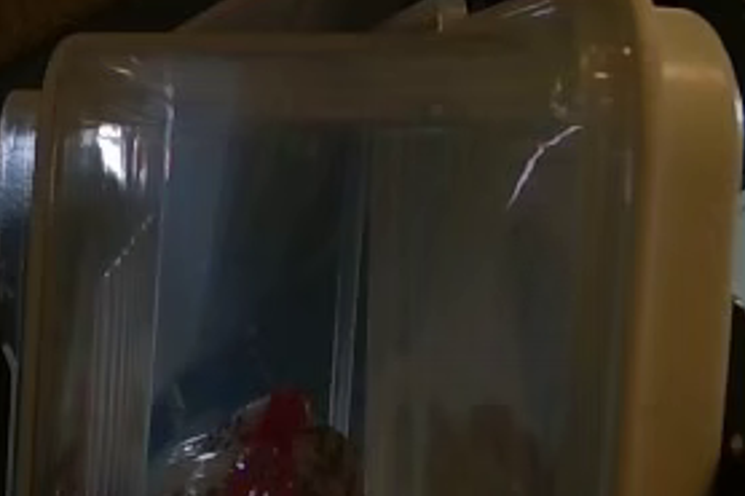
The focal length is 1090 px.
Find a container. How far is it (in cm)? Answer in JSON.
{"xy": [545, 331], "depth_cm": 7.4}
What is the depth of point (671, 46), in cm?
7.3
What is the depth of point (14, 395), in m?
0.083
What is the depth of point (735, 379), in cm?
7.3
